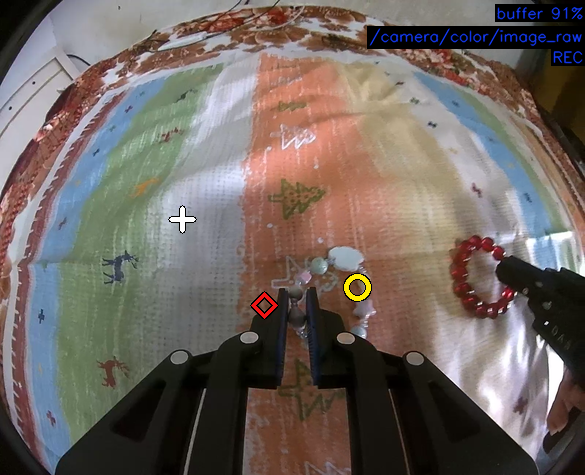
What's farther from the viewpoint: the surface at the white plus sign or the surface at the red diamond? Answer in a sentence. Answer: Between the surface at the white plus sign and the surface at the red diamond, the one lying at greater depth is the surface at the white plus sign.
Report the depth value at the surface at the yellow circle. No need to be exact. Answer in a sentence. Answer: The z-distance from the camera to the surface at the yellow circle is 5 inches.
